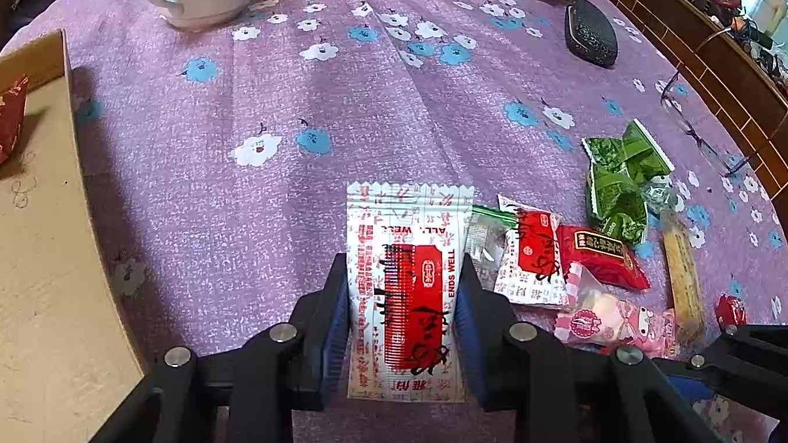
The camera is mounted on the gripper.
the white-and-red snack packet at pixel (405, 233) aperture needed = 1.2 inches.
